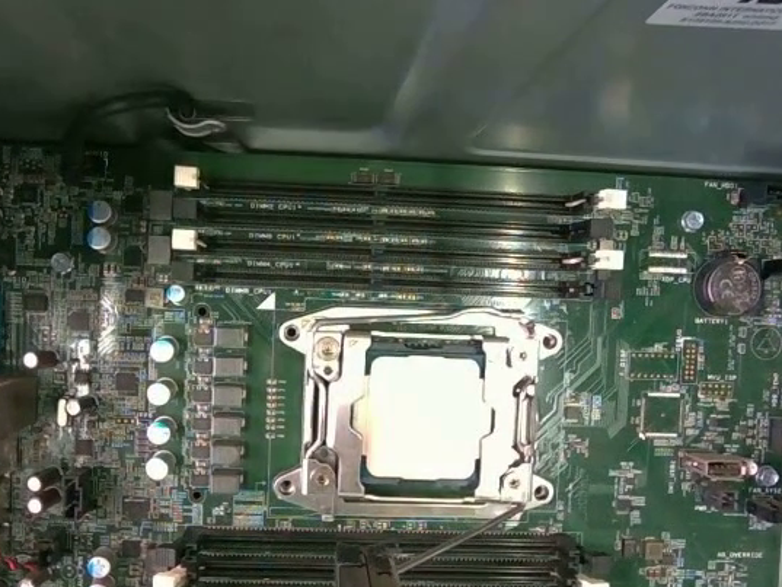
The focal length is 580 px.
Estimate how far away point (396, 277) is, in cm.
20.6
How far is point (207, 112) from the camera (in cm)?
17.8
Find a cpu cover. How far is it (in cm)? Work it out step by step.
Location: (332, 412)
Endpoints: (301, 412), (535, 410)
Apparent span = √((535 − 301)² + (412 − 410)²) = 234 px
True span ≈ 8.3 cm
Distance from the camera = focal length × true span / apparent span = 580 × 8.3 / 234 = 20.6 cm
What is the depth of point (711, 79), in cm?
13.4
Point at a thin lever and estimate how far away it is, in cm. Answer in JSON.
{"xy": [459, 541], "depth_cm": 20.2}
